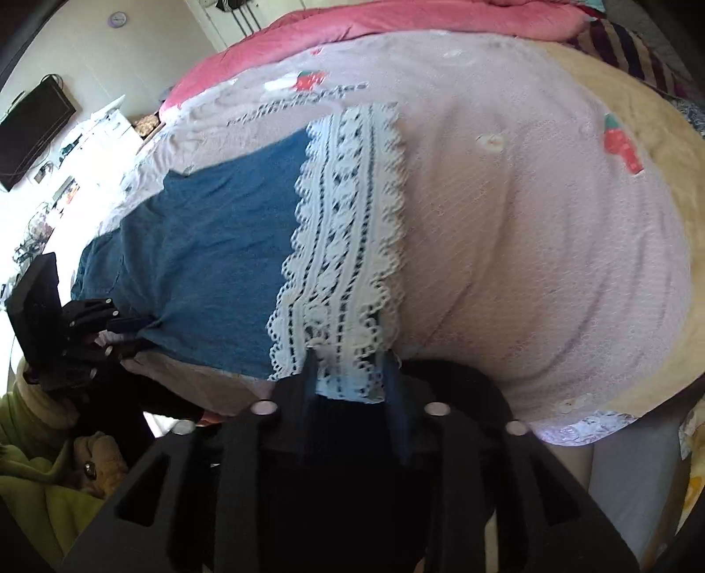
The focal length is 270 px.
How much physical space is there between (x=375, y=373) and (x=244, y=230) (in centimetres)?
14.8

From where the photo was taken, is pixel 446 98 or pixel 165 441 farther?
pixel 446 98

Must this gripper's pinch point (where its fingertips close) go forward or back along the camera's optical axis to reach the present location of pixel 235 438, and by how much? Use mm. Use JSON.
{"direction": "back", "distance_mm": 67}

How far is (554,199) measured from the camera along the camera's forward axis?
0.430 feet

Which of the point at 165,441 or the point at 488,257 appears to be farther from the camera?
the point at 488,257

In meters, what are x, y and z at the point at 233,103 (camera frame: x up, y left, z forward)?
(0.419, 0.261, 0.455)

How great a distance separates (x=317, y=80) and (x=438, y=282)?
42.6 cm

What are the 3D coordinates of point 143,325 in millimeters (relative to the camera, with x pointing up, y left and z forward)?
(-32, 196, 199)

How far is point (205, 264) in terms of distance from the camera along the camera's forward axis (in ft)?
0.654

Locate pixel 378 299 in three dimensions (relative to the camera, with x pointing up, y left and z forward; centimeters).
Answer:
(-0.4, -1.3, 13.0)

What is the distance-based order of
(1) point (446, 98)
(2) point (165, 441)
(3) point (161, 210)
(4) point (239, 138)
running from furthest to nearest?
(4) point (239, 138)
(3) point (161, 210)
(1) point (446, 98)
(2) point (165, 441)

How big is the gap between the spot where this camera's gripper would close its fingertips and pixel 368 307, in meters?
0.029

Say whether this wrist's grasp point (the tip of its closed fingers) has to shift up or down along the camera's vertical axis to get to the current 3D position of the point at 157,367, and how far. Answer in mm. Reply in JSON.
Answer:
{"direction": "down", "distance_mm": 43}

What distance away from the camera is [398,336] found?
0.149 meters

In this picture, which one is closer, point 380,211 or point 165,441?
point 165,441

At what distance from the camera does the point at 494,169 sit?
154 mm

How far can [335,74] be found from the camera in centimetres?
35.0

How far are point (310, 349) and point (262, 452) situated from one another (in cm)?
7.2

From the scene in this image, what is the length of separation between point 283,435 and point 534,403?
14.7 cm

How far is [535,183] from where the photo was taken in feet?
0.456

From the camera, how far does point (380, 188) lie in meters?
0.153

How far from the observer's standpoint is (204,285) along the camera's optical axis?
191mm

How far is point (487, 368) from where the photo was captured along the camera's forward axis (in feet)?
0.444

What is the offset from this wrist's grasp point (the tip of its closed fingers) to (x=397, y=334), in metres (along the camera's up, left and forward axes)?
(0.012, -0.025, 0.019)

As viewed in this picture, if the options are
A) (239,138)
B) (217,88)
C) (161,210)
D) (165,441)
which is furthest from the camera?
(217,88)

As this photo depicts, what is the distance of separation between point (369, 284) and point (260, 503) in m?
0.109

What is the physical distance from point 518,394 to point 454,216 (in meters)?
0.116
